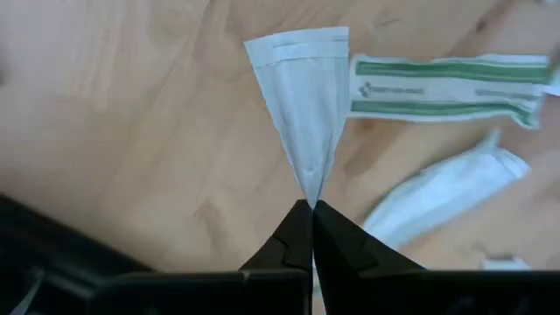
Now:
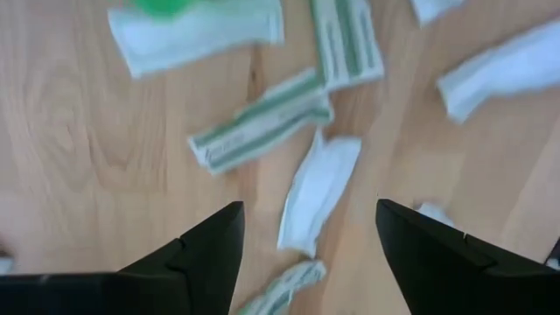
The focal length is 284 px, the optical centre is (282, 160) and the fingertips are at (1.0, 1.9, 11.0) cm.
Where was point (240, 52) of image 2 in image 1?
out of view
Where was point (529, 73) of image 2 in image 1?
out of view
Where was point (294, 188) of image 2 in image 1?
[420, 179]
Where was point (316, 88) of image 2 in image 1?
[535, 84]
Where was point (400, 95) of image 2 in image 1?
out of view
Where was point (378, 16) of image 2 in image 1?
out of view
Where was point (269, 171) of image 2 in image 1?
[408, 144]
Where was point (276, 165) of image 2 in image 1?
[422, 142]
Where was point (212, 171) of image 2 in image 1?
[350, 110]
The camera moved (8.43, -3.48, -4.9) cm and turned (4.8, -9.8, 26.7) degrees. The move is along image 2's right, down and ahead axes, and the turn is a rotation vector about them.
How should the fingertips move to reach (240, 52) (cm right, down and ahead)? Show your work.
Match in image 1: out of view, so can't triangulate
Estimated depth ≈ 14.8 cm
Right of the camera = (x - centre x) · depth / focal length = (240 - 282) · 14.8 / 284 = -2.2 cm
Down from the camera = (y - centre y) · depth / focal length = (52 - 160) · 14.8 / 284 = -5.6 cm
Offset = (right, down, depth) - fingertips = (-2.2, -5.6, 14.8) - (1.0, 1.9, 11.0) = (-3.2, -7.5, 3.8) cm
Between the fingers? no
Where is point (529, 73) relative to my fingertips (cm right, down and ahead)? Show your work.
Match in image 1: out of view, so can't triangulate
Estimated depth ≈ 14.7 cm
Right of the camera ≈ 13.0 cm
Down from the camera ≈ -4.6 cm
Offset = (right, down, depth) - fingertips = (13.0, -4.6, 14.7) - (1.0, 1.9, 11.0) = (12.0, -6.5, 3.7) cm
Between the fingers? no
